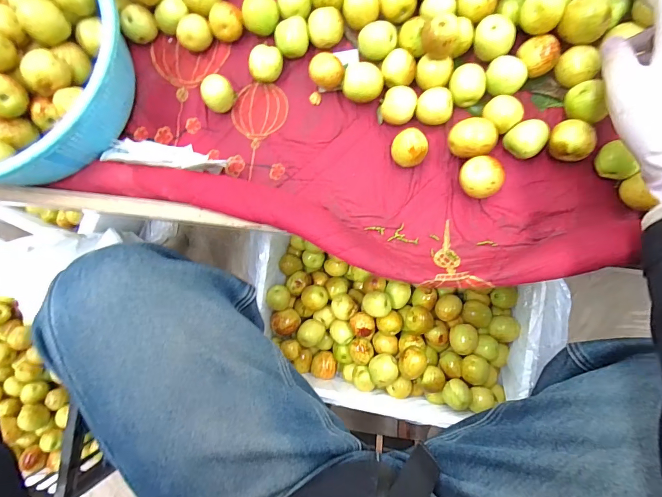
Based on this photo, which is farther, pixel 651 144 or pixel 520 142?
pixel 520 142

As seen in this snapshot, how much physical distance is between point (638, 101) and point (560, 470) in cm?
30.4

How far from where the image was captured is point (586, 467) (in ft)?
0.96

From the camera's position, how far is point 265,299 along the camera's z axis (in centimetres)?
50.9

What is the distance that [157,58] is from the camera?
411mm

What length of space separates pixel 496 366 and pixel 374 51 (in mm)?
436

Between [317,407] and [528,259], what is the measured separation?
0.28 m

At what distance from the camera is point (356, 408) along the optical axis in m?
0.48

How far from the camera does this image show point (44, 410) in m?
0.60

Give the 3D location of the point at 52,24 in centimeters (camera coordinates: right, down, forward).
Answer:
(-26.5, -21.2, 33.2)

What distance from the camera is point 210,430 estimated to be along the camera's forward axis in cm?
31.5

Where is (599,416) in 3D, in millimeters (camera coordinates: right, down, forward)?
(236, 147, 307)

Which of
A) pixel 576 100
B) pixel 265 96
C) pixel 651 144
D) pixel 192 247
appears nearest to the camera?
pixel 651 144

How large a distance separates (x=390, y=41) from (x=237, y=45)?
171 mm

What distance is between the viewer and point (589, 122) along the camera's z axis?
1.059 ft

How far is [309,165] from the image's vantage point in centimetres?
38.3

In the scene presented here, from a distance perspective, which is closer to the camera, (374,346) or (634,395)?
(634,395)

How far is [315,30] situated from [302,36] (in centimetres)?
1.5

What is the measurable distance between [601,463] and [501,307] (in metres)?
0.23

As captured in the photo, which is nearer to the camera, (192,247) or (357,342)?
(357,342)

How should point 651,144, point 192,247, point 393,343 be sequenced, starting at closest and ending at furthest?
point 651,144, point 393,343, point 192,247

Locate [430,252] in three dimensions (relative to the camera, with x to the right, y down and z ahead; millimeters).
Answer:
(101, 4, 356)

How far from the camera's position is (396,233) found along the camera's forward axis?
1.199ft
